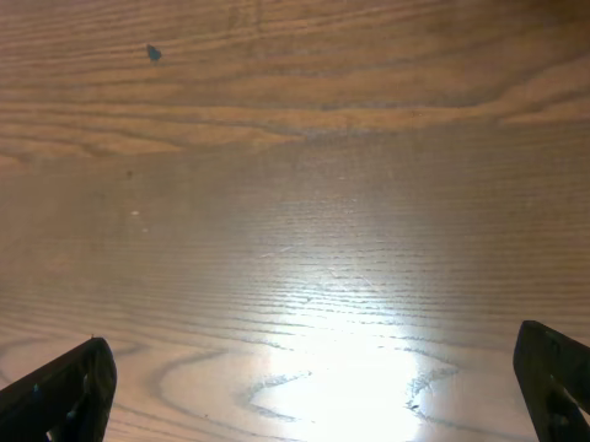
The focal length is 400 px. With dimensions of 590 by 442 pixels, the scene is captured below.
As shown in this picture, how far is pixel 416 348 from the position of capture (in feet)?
1.000

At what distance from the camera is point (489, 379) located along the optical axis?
0.292 metres

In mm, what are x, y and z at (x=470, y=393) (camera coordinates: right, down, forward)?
(133, 131, 298)

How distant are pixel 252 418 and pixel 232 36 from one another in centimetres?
32.5

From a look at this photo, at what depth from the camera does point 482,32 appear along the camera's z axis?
10.22 inches

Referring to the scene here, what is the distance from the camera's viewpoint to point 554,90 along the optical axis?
25.3 centimetres

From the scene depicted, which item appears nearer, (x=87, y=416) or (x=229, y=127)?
(x=87, y=416)

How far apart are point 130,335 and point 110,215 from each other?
117mm

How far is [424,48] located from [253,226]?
7.23 inches

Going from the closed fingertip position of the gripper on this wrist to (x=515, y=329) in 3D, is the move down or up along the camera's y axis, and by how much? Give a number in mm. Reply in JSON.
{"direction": "down", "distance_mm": 44}

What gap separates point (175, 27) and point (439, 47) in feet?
0.677

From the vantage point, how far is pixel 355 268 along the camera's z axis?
0.309 meters

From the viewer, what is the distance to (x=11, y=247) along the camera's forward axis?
1.346ft

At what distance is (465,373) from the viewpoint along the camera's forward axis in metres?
0.297

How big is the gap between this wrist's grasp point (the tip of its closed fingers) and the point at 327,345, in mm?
242

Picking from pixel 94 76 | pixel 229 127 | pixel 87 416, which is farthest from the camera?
pixel 94 76

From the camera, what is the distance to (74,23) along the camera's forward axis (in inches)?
13.75

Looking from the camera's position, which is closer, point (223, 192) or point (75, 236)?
point (223, 192)

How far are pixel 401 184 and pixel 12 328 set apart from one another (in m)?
0.427

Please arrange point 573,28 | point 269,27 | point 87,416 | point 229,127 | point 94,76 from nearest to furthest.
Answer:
point 87,416 < point 573,28 < point 269,27 < point 229,127 < point 94,76

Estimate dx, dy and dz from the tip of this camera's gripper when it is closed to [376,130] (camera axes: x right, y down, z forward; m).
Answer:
(0.058, -0.100, 0.194)

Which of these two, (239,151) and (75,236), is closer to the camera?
(239,151)

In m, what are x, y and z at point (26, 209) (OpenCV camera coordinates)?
(-0.265, -0.012, 0.396)

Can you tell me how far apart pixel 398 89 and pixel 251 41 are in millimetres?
119

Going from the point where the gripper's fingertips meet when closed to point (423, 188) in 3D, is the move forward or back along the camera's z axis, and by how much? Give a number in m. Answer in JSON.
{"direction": "forward", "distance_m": 0.191}

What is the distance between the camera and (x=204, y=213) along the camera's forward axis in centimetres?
34.0

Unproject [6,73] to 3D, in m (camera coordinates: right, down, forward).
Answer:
(-0.272, -0.140, 0.379)
